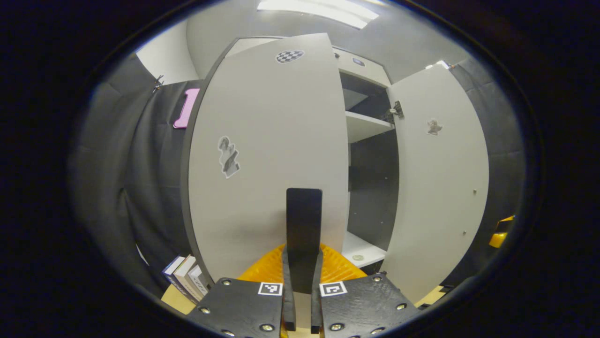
For this image, determine the depth of the point at column 216, row 211. Report lengths in cm. Reply in plain English. Answer: I'd estimate 14.2 centimeters.
For this image, determine the depth of the point at column 290, row 160. Report lengths in cm. Reply in plain English. Answer: I'd estimate 15.5 centimeters.
For this image, determine the depth of the point at column 260, row 246. Report lengths in cm. Reply in plain English. Answer: I'd estimate 14.8 centimeters.
